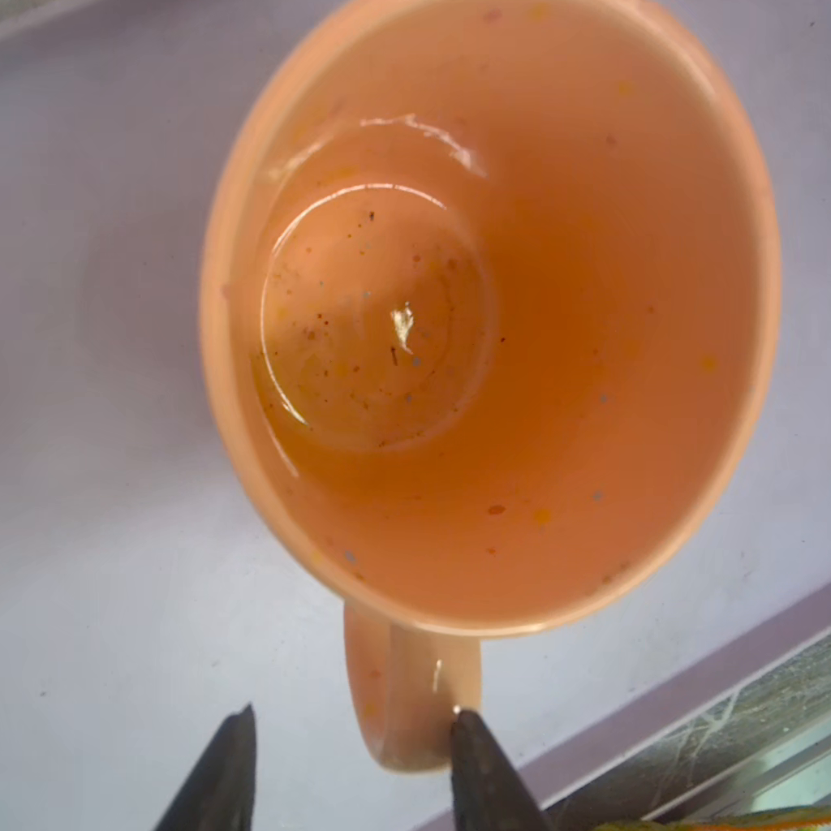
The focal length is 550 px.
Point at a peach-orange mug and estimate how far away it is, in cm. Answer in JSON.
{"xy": [492, 252], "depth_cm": 14.7}
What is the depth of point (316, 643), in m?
0.18
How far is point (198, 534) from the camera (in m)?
0.17
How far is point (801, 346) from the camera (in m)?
0.20
